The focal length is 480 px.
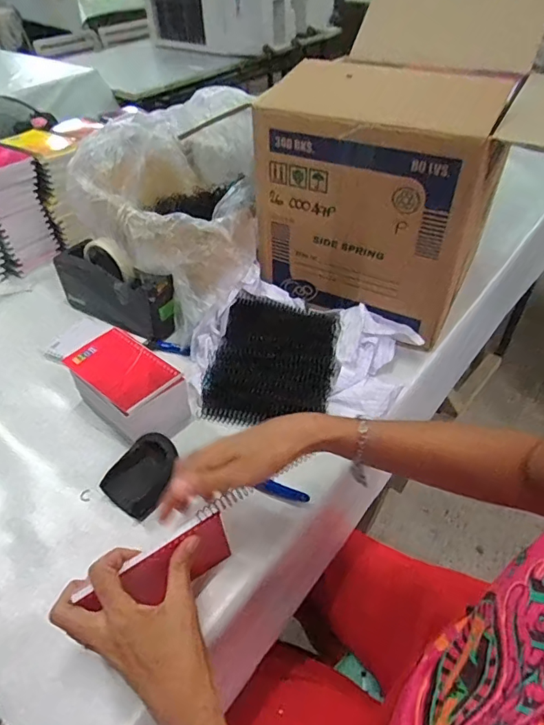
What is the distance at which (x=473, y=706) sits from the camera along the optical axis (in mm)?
301

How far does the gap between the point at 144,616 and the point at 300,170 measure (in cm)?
50.4

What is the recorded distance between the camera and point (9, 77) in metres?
2.092

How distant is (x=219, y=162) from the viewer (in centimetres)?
83.6

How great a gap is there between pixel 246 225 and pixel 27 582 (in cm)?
49.5

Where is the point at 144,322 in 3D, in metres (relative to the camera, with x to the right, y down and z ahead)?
(-0.190, -0.060, 0.709)

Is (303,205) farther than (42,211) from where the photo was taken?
No

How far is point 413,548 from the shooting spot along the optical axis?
1.280 metres

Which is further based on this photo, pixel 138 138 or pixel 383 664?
pixel 138 138

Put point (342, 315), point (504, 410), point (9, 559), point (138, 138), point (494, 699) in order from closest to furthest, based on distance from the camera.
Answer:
point (494, 699) → point (9, 559) → point (342, 315) → point (138, 138) → point (504, 410)

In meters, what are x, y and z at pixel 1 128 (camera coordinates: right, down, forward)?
(-0.906, -0.782, 1.575)

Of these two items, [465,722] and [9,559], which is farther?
[9,559]

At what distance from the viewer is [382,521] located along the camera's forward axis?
1.290m

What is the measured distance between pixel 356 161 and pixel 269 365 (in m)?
0.270

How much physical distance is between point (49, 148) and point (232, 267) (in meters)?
0.436

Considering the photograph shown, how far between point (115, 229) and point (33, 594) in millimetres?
459

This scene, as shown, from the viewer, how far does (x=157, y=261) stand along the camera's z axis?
0.642m

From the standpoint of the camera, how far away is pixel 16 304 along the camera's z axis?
0.755 metres

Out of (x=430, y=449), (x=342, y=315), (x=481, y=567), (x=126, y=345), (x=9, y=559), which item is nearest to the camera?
(x=430, y=449)

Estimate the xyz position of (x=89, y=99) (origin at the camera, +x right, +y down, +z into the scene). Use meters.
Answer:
(-0.721, -1.040, 1.864)

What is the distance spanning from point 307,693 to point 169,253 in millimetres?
561

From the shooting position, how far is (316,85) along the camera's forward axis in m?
0.664

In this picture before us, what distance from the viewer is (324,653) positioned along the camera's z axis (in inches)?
29.16
